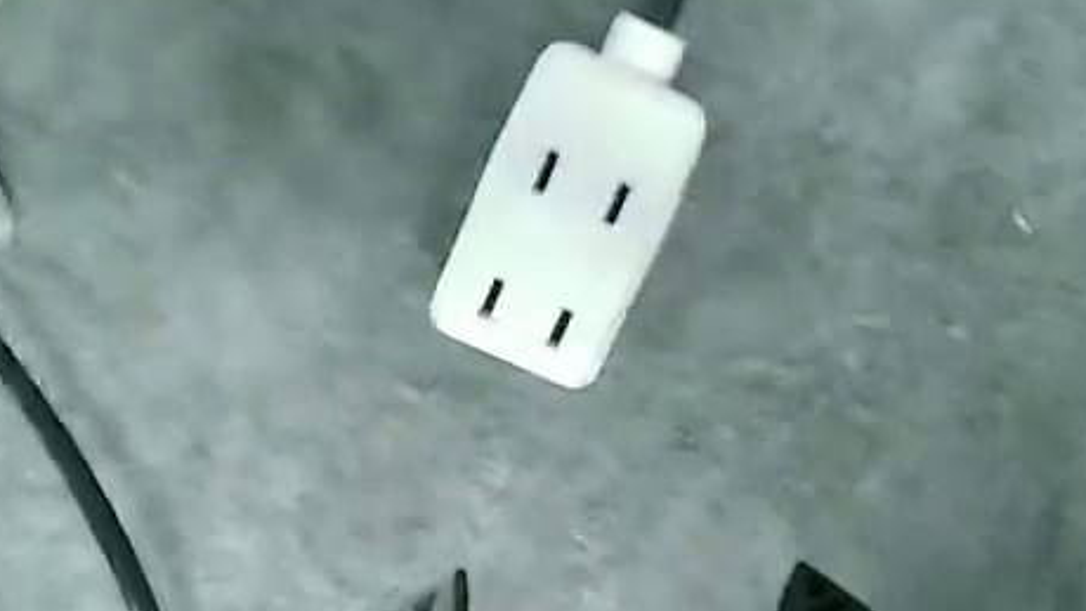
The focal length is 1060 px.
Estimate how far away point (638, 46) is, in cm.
16.4
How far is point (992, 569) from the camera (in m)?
0.202
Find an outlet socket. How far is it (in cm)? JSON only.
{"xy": [570, 246], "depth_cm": 17.1}
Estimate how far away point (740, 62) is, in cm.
18.0
